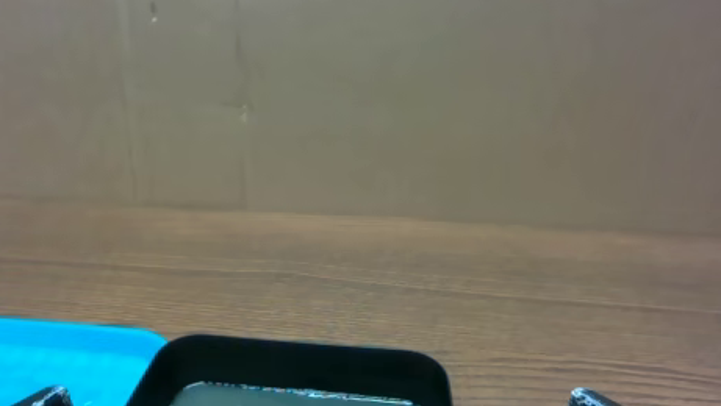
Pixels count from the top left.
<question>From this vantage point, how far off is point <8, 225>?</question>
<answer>Approximately 56.2 cm</answer>
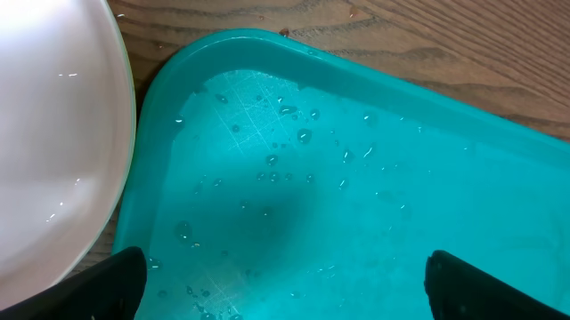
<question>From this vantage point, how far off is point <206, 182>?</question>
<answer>Approximately 14.8 cm</answer>
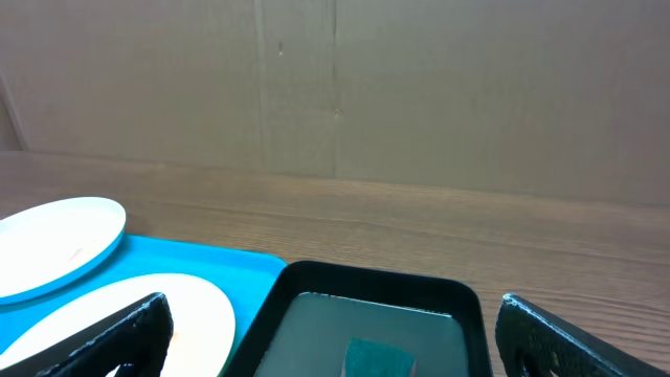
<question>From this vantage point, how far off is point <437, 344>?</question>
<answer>Approximately 30.1 cm</answer>
